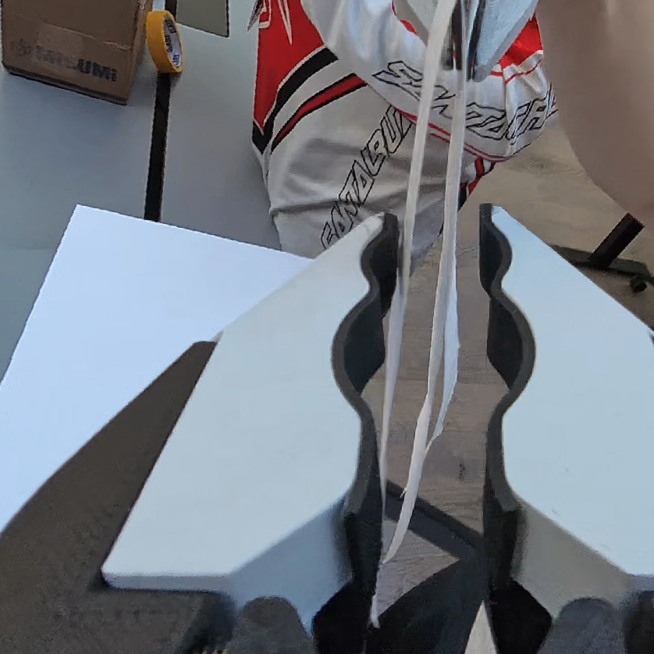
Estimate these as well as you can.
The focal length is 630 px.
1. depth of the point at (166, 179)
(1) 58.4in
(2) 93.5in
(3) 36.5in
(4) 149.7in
(3)
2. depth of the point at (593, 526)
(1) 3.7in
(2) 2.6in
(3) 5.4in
(2)
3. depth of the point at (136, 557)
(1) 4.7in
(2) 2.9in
(2)
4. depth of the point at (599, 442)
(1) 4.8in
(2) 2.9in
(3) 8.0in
(2)
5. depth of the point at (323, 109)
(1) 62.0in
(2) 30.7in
(2)
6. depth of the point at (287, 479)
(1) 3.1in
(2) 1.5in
(1)
